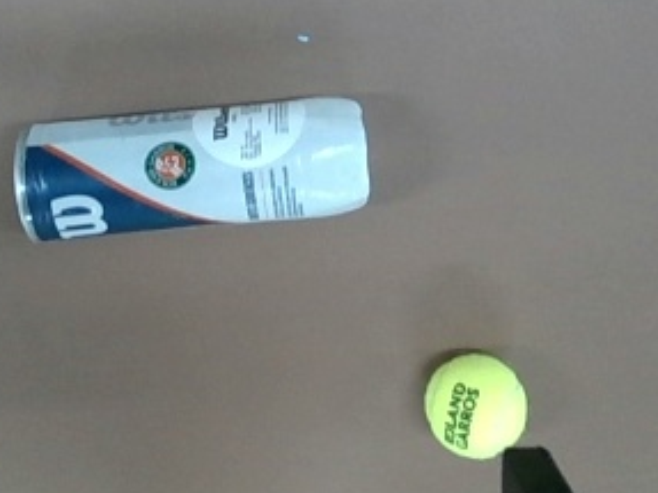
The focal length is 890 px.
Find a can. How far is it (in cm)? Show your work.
Location: (287, 159)
Endpoints: (14, 184), (365, 153)
Size in the image = sqrt((365 - 14)^2 + (184 - 153)^2) = 352 px
Physical size ≈ 21.0 cm
Depth = focal length * physical size / size in the image = 890 * 21.0 / 352 = 53.1 cm
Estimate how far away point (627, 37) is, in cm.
58.1
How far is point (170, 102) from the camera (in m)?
0.59
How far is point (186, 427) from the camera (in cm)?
64.6
